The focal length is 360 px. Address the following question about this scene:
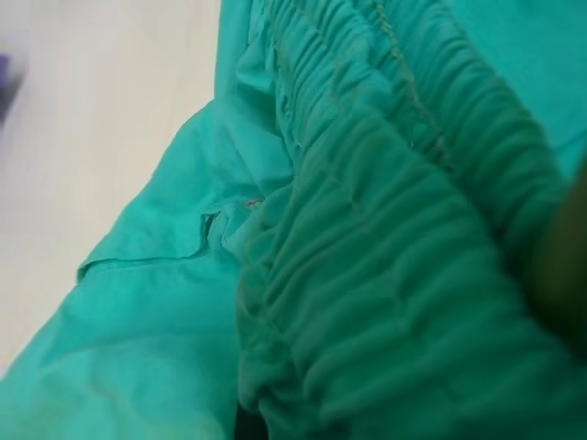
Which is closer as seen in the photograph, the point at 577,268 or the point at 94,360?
the point at 577,268

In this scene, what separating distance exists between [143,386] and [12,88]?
15.09 inches

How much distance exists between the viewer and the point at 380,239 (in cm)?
7.3

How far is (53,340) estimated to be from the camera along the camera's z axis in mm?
198

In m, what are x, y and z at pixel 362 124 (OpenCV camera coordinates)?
(0.016, -0.023, 0.085)

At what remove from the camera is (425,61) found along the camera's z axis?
95 millimetres

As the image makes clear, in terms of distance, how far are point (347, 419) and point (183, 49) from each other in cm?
31.6

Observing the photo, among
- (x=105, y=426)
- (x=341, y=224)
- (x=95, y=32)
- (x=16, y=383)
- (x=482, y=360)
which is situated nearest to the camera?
(x=482, y=360)

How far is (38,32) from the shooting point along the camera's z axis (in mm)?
391

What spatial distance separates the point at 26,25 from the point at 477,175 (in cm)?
51.8

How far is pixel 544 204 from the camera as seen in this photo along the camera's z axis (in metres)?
0.072

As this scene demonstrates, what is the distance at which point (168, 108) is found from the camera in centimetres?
28.5

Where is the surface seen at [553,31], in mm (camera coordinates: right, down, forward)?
(128, -95, 176)

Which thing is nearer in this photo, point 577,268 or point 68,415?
point 577,268

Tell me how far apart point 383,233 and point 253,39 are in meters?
0.147

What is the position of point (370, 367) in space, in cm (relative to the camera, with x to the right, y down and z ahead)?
(1.3, 2.4, 6.0)

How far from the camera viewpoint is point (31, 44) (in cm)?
38.8

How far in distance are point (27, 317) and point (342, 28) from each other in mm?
300

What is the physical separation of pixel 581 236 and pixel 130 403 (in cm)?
16.4

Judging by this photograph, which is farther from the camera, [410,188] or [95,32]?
[95,32]

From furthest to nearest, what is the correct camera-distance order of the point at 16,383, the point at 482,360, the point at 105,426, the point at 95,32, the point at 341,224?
1. the point at 95,32
2. the point at 16,383
3. the point at 105,426
4. the point at 341,224
5. the point at 482,360

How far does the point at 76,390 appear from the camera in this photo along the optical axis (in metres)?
0.166

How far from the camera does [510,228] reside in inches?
2.97
